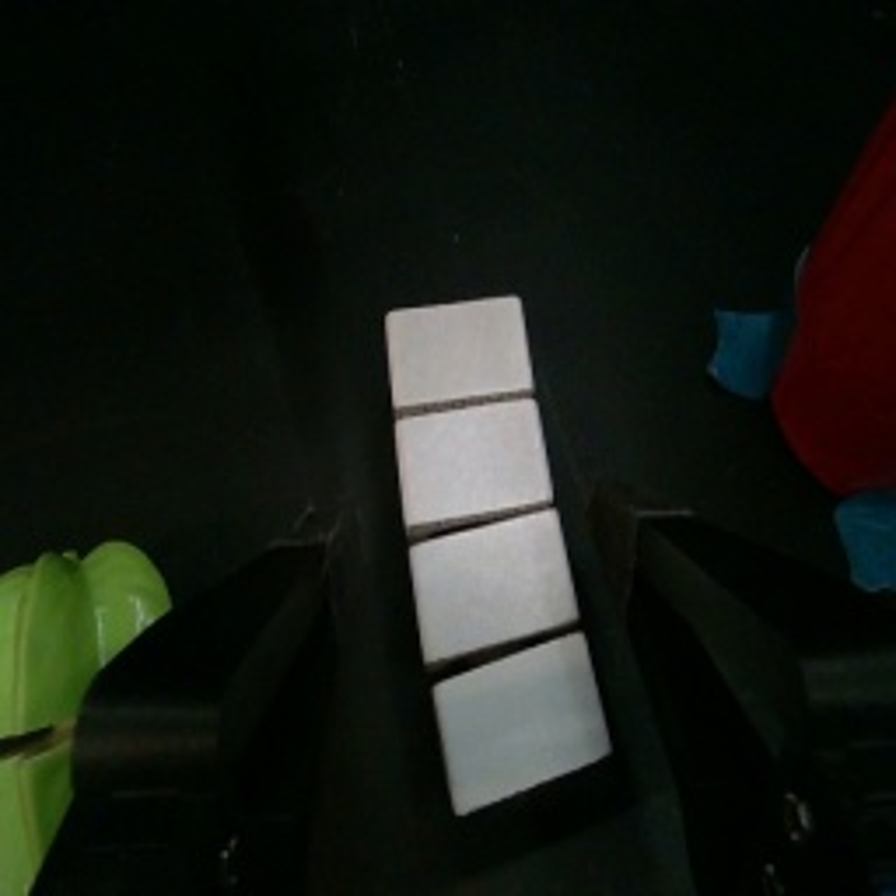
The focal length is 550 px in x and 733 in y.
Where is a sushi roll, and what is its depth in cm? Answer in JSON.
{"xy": [488, 551], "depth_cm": 12.7}
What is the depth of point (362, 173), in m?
0.20
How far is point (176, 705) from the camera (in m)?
0.07
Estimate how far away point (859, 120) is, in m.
0.21
